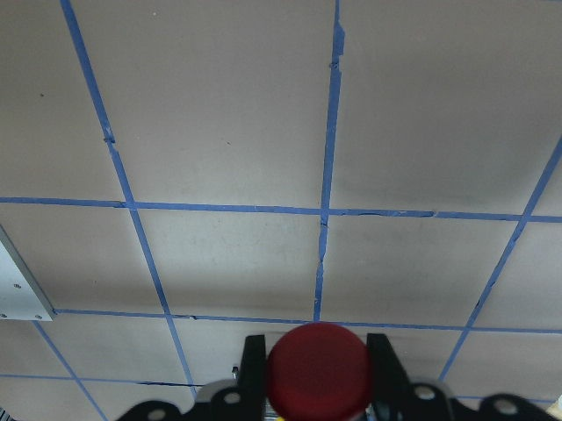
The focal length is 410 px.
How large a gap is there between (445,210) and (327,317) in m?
0.263

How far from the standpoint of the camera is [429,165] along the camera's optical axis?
445mm

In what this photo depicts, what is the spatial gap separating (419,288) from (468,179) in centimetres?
19.7

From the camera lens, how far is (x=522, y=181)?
17.80 inches

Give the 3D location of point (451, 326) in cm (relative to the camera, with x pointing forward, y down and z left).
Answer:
(64.3, 18.1, -26.6)

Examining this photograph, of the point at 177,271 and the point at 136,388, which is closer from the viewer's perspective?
the point at 177,271

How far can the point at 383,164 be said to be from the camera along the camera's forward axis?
44.7 centimetres

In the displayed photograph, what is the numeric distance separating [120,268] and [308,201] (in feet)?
0.984

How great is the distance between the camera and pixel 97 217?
1.719 feet

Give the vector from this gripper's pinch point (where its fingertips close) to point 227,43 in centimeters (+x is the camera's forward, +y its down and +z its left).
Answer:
(20.9, -21.1, 6.3)

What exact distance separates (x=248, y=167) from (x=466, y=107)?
0.232 m

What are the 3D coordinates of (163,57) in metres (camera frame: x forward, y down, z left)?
(0.381, -0.145, 0.112)

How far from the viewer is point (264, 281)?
0.594 meters

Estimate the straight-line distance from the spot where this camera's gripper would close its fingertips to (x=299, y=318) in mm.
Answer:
503

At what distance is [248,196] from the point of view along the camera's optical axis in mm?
488

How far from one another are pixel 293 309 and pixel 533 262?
0.339 meters

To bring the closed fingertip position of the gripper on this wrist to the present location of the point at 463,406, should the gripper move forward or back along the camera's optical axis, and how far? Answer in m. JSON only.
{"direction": "back", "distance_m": 0.047}

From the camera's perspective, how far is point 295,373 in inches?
5.34

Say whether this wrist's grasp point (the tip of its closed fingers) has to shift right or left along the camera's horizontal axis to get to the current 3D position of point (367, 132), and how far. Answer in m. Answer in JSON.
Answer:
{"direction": "right", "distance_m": 0.075}

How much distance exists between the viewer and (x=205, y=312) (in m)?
0.652

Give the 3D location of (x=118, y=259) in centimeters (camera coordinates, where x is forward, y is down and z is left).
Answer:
(57.6, 6.7, 23.4)

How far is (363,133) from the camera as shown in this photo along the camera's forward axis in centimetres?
42.3

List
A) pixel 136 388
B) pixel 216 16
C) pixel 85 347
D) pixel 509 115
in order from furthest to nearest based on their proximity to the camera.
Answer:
1. pixel 136 388
2. pixel 85 347
3. pixel 509 115
4. pixel 216 16

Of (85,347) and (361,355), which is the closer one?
(361,355)

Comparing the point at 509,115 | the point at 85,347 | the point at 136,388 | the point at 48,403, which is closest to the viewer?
the point at 509,115

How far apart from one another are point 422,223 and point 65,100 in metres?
0.423

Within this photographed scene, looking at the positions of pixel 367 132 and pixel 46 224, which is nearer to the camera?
pixel 367 132
